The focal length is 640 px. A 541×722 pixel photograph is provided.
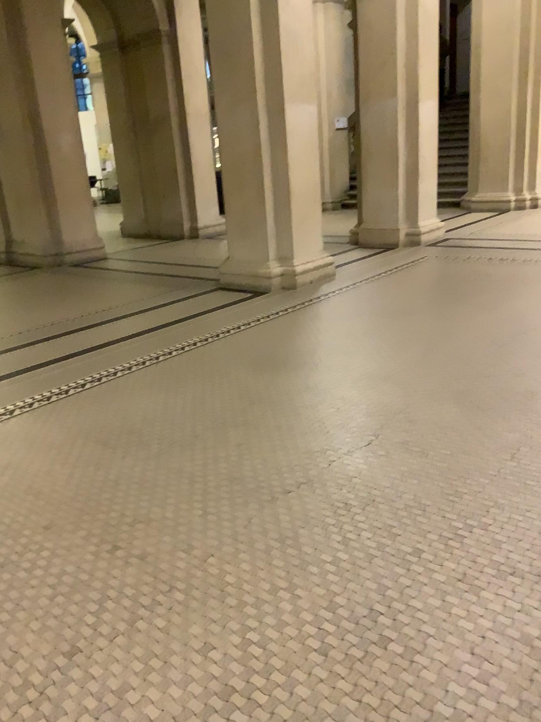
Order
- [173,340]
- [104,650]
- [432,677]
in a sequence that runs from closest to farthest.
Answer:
[432,677]
[104,650]
[173,340]

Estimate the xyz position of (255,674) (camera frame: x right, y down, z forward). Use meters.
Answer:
(-0.04, 0.85, 1.73)

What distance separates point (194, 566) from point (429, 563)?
795 mm

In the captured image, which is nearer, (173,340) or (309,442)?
(309,442)

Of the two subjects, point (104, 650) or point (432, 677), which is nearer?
point (432, 677)

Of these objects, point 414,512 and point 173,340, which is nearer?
point 414,512

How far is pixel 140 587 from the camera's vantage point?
2118 mm

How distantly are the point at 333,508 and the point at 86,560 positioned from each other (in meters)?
0.94

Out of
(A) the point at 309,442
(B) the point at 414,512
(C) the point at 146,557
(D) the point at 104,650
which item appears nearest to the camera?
(D) the point at 104,650

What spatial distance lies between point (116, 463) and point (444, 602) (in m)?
1.65

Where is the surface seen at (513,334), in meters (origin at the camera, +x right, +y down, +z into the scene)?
(1.68, -0.18, 4.42)

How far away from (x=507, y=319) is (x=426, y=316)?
23.4 inches

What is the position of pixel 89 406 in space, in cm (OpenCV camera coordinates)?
(-106, 27, 374)

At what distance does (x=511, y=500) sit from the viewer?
2460 mm

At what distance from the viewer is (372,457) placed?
113 inches

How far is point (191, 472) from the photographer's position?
288 centimetres

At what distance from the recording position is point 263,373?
13.3 feet

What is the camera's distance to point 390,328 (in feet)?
15.7

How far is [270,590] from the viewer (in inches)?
81.0

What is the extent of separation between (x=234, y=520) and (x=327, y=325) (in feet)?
8.94

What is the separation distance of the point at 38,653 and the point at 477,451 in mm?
1927

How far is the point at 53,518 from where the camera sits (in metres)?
2.57

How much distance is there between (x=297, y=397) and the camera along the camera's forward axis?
11.9 feet
